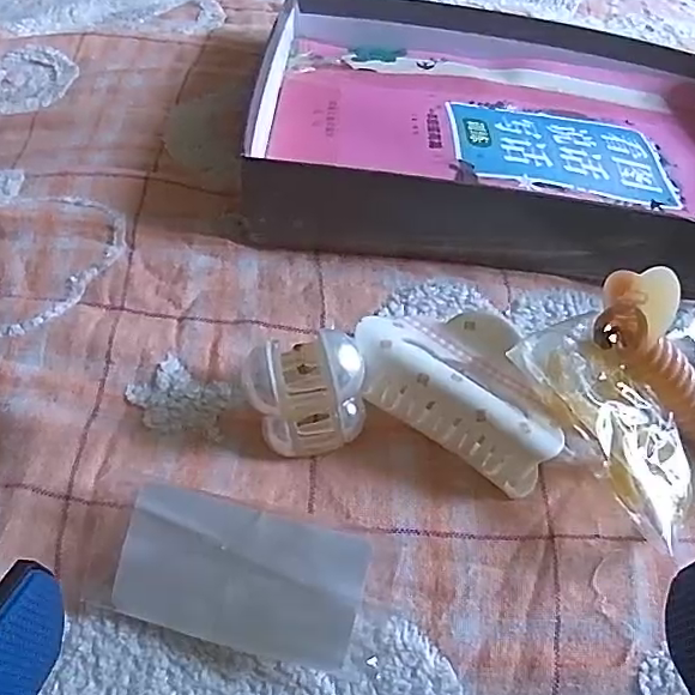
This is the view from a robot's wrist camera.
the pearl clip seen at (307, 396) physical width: 1.3 inches
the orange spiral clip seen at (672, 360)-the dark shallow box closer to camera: the orange spiral clip
